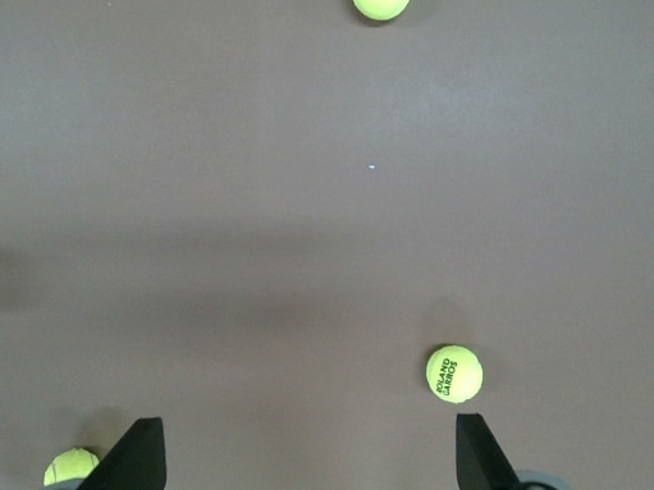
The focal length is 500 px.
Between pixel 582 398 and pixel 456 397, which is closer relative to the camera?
pixel 456 397

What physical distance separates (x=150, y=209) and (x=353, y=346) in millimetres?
313

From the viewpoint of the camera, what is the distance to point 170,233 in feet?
2.079

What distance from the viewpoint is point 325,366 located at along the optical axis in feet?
2.148

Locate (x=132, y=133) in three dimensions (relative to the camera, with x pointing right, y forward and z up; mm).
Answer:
(-239, 613, 137)

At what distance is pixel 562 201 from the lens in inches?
23.57

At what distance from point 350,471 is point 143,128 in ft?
1.728

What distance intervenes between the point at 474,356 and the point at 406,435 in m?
0.155

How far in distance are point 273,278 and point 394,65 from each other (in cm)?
30.0

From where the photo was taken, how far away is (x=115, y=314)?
2.158 feet

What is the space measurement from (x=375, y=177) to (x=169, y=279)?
294 millimetres

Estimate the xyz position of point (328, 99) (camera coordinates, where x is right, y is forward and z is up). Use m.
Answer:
(0.002, 0.593, 0.175)

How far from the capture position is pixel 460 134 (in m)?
0.591

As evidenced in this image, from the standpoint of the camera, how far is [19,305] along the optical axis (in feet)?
2.174

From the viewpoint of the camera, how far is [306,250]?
2.060 feet

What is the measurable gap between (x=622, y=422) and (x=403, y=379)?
301mm

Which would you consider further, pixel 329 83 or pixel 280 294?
pixel 280 294

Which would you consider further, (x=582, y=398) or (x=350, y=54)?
(x=582, y=398)

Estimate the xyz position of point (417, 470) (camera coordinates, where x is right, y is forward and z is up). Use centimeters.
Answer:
(12.5, 67.6, -31.0)

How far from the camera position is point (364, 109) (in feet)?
1.943

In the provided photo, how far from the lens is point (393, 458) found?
0.674 metres
